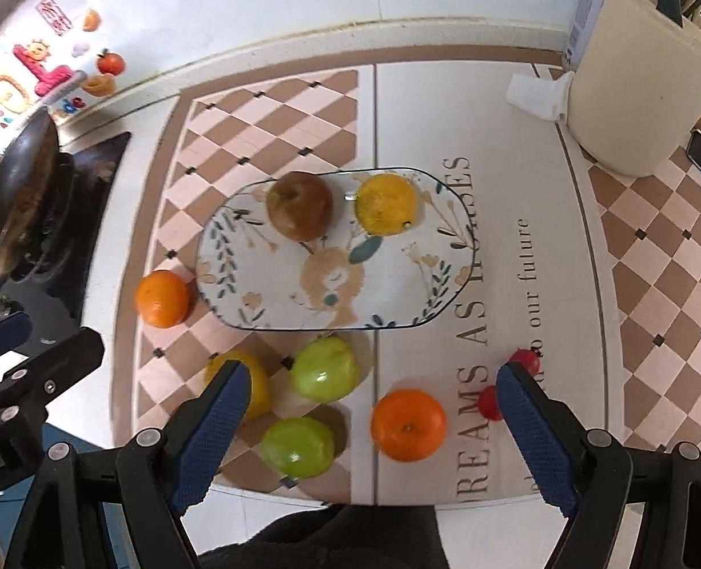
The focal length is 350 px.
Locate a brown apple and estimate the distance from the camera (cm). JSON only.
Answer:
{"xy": [301, 205], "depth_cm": 30.6}

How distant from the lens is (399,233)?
34.0cm

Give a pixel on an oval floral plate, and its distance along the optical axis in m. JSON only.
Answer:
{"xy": [289, 304], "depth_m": 0.340}

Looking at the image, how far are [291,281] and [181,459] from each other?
0.283 metres

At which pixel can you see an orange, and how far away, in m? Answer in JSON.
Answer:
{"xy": [163, 299], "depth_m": 0.335}

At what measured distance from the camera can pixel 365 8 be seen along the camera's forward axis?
1.214 ft

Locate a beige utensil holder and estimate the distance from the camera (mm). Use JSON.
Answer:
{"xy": [644, 93], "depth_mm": 207}

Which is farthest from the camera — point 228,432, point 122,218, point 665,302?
point 122,218

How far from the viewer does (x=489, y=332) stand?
307 millimetres

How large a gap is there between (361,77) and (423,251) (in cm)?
27.0

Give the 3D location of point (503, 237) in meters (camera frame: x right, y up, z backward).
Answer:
(0.152, 0.046, -0.327)

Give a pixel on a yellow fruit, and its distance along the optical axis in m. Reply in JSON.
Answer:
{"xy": [386, 204], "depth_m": 0.297}

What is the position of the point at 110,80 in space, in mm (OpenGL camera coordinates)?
(-438, 355, -442)

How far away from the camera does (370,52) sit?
0.429 metres

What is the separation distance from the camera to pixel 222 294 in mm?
349

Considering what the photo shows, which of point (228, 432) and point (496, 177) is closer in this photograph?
point (228, 432)

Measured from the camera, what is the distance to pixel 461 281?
29.7cm

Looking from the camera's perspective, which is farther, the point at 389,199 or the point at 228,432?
the point at 389,199

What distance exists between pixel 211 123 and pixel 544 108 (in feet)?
1.491

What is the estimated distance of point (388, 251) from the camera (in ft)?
1.109

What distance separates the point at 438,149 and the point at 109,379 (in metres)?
0.499

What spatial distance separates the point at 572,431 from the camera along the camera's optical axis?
0.233 ft
